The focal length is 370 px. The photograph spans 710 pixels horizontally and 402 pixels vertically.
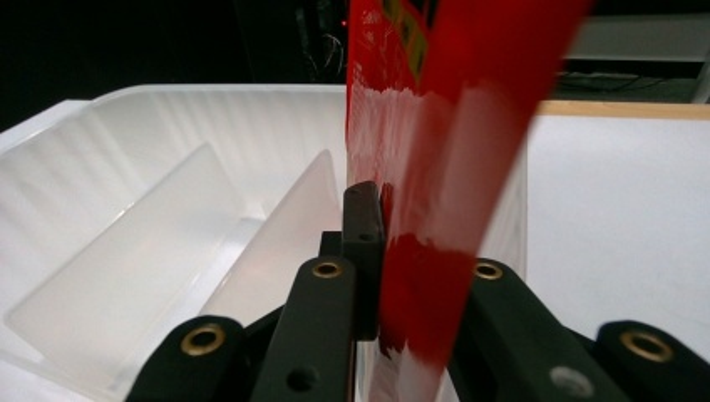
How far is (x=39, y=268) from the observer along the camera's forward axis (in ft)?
0.62

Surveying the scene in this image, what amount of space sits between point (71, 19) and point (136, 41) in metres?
0.16

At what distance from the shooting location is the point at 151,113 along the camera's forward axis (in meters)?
0.23

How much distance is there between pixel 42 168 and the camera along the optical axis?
191 millimetres

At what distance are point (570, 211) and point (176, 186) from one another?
0.23 m

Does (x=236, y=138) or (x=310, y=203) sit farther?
(x=236, y=138)

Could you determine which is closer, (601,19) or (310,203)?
(310,203)

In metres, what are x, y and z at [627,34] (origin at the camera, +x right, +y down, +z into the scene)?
(1.021, -0.623, 1.352)

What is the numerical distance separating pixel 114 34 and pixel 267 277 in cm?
120.2

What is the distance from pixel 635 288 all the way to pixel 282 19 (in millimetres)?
1409

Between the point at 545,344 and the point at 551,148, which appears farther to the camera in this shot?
the point at 551,148

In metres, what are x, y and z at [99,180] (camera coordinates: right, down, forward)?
(-0.152, -0.012, 0.216)

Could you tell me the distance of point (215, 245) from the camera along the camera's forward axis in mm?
229

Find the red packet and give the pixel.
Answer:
(436, 168)

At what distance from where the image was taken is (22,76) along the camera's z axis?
89.6 cm

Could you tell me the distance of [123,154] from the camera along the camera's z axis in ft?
0.74

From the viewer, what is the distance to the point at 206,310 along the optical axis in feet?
0.40

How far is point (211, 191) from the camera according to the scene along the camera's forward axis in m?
0.22
